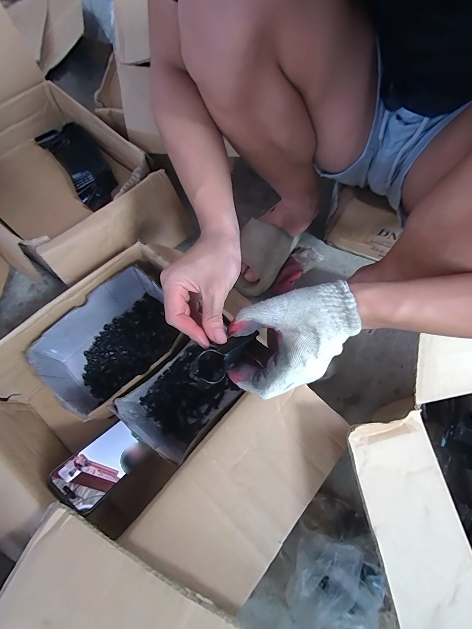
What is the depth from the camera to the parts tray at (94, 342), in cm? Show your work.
Edge pixels: (48, 388), (161, 290)
Actual size across the view ≈ 24.6 cm
Apparent size = sqrt((161 - 48)^2 + (388 - 290)^2) = 150 px
Focal length ≈ 280 px
Depth = focal length * actual size / apparent size = 280 * 24.6 / 150 = 45.9 cm
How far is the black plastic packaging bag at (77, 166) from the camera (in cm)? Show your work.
Edge pixels: (52, 129), (109, 202)
Actual size across the view ≈ 20.1 cm
Apparent size = sqrt((109 - 52)^2 + (202 - 129)^2) = 93 px
Depth = focal length * actual size / apparent size = 280 * 20.1 / 93 = 60.5 cm
